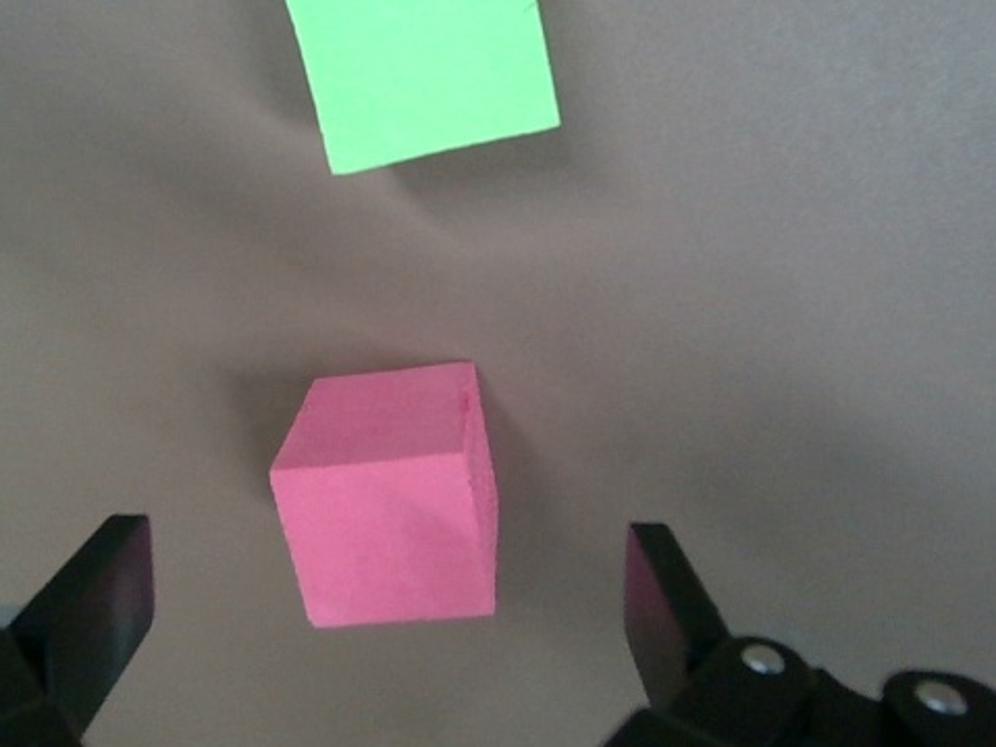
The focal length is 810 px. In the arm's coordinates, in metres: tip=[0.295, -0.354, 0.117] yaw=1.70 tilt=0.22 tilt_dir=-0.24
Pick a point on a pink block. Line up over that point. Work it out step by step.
Pink block: at (381, 477)
Where the gripper would land: (439, 331)
Gap right in the image ≈ -0.013 m
Gap up in the image ≈ -0.022 m
Image right, in the arm's axes = (cos(yaw), sin(yaw)) = (cos(1.70), sin(1.70)) = (-0.129, 0.992)
Image up, in the arm's axes = (-sin(yaw), cos(yaw)) = (-0.992, -0.129)
Move = gap right × image right + gap up × image up = -0.013 × (-0.129, 0.992) + (-0.022) × (-0.992, -0.129) = (0.024, -0.010) m
Goal = tip + move = (0.295, -0.354) + (0.024, -0.010) = (0.319, -0.364) m
Distance to move = √(0.024² + (-0.010)²) = 0.026 m
Already lined up (within 0.02 m)? 0.026 ≥ 0.02, so no
